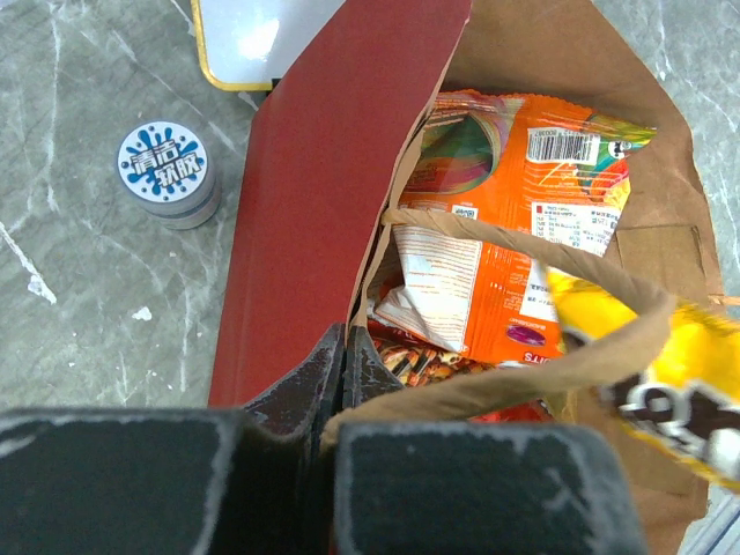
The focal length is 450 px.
Question: the point at (335, 398) further from lens than the white board at (260, 35)
Yes or no?
Answer: no

Question: How far off is the round blue-and-white tin at (168, 174) from whoever took this picture?
Answer: 31.2 centimeters

Question: I wonder if the point at (264, 409) is further away from the camera than the point at (574, 93). Yes or no?
Answer: no

Question: Which is more close to camera, the point at (53, 118) or the point at (688, 502)?
Answer: the point at (688, 502)

Question: Say the depth of the large orange chip bag at (520, 221).
Answer: 21.8 centimeters

Question: How much distance separates the camera from the point at (472, 463)?
Answer: 3.3 centimeters

Question: What depth does the camera see the point at (220, 331) at?
Answer: 36.1 centimeters

